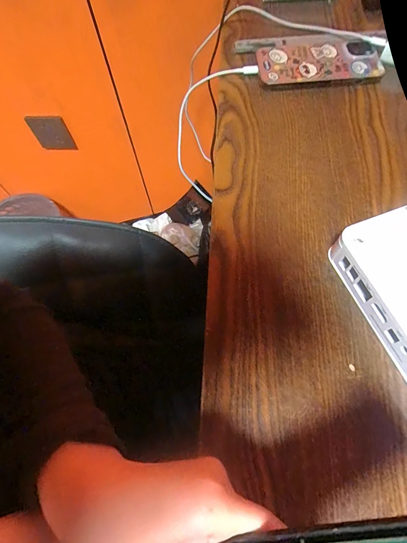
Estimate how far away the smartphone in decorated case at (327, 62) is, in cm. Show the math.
Endpoints: (257, 67), (379, 58)
Real span ≈ 14.7 cm
Span in the image = sqrt((379 - 257)^2 + (67 - 58)^2) = 122 px
Focal length ≈ 310 px
Depth = focal length * real span / span in the image = 310 * 14.7 / 122 = 37.4 cm
